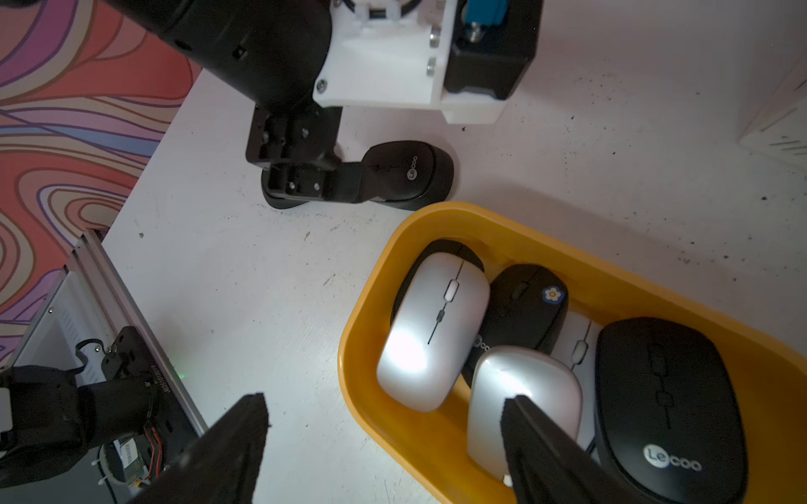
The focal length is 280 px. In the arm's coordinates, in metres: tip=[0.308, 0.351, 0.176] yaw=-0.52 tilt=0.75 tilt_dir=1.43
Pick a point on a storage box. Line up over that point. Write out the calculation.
Storage box: at (349, 370)
Going straight down, the gripper lands at: (442, 366)
Offset right in the picture ≈ -0.069 m
Offset up in the picture ≈ -0.006 m
Picture right, in the arm's axes = (cos(yaw), sin(yaw)) = (cos(-0.52), sin(-0.52)) = (0.868, -0.497)
Picture up, in the arm's axes = (-sin(yaw), cos(yaw)) = (0.497, 0.868)
Move = offset right * picture right + offset up * picture up = -0.069 * (0.868, -0.497) + (-0.006) * (0.497, 0.868) = (-0.063, 0.029) m
Target = tip + move = (0.308, 0.351) + (-0.063, 0.029) = (0.245, 0.380) m
Distance to move = sqrt((-0.063)^2 + 0.029^2) = 0.069 m
Already lined up (within 0.02 m)? 0.069 >= 0.02, so no
